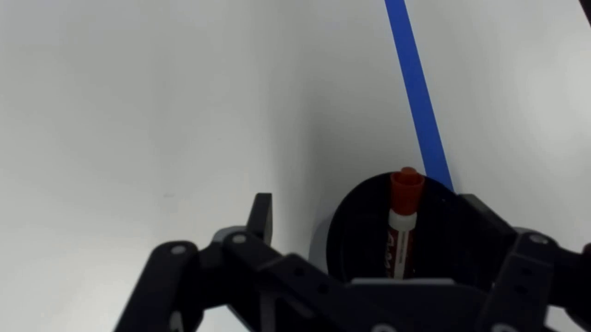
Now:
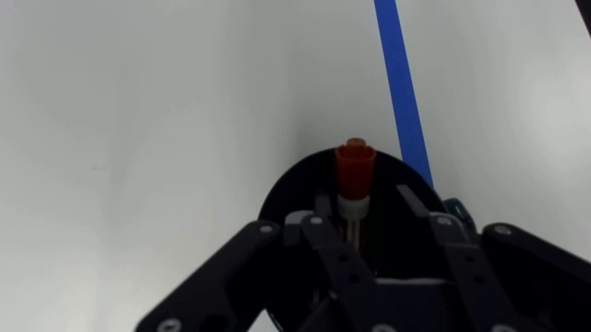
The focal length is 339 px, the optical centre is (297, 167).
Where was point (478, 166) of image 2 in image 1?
[491, 158]
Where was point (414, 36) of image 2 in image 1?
[425, 36]
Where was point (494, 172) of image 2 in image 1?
[507, 162]
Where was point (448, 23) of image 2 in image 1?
[457, 21]
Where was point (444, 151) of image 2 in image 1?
[460, 147]
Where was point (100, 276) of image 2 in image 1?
hidden
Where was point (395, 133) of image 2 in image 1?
[414, 133]
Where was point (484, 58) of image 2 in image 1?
[493, 52]
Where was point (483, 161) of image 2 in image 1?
[496, 152]
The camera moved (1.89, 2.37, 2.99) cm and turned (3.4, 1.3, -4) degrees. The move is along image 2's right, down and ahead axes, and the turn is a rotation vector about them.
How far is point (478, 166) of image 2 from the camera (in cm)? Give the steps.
Same point in image 1: (491, 158)
Lens distortion: small
Without the rotation = (491, 158) rotated by (-3.4, -1.3, 4) degrees = (481, 191)
Shift in y = 191 − 166 = 25 px
Pixels from centre = 191 − 167 = 24 px
Depth = (focal length × move down − pixels from centre × move ahead) / shift = (339 × 2.37 − 24 × 2.99) / 25 = (803.43 − 71.76) / 25 = 731.67 / 25 = 29.3 cm
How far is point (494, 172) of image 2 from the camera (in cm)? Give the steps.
Same point in image 1: (507, 162)
Lens distortion: small
Without the rotation = (507, 162) rotated by (-3.4, -1.3, 4) degrees = (496, 196)
Shift in y = 196 − 172 = 24 px
Pixels from centre = 196 − 167 = 29 px
Depth = (focal length × move down − pixels from centre × move ahead) / shift = (339 × 2.37 − 29 × 2.99) / 24 = (803.43 − 86.71) / 24 = 716.72 / 24 = 29.9 cm
